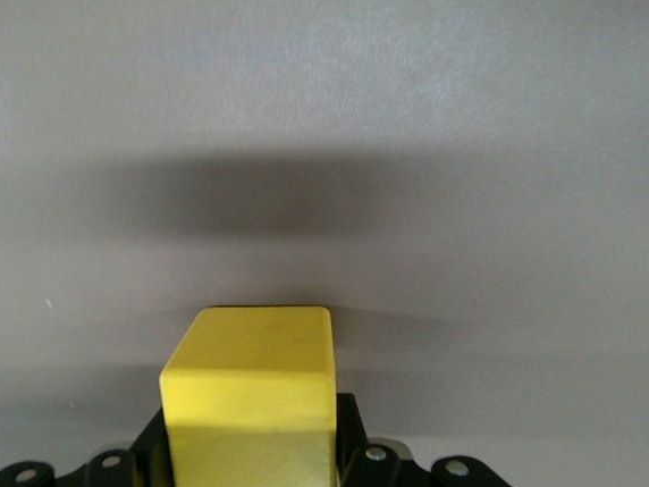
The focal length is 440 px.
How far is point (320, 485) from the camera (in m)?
0.13
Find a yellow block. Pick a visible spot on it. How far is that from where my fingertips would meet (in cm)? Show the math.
Where the fingertips would meet: at (259, 414), depth ≈ 16.4 cm
Yellow block: at (249, 380), depth ≈ 12.0 cm
Ahead = object depth − fingertip depth = 12.0 − 16.4 = -4.4 cm
Right of the fingertips ≈ 0.0 cm
Down from the fingertips ≈ -2.5 cm
Distance = √(ahead² + right² + down²) = √((-4.4)² + 0.0² + (-2.5)²) = 5.1 cm
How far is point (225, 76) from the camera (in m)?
0.15
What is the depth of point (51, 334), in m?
0.18
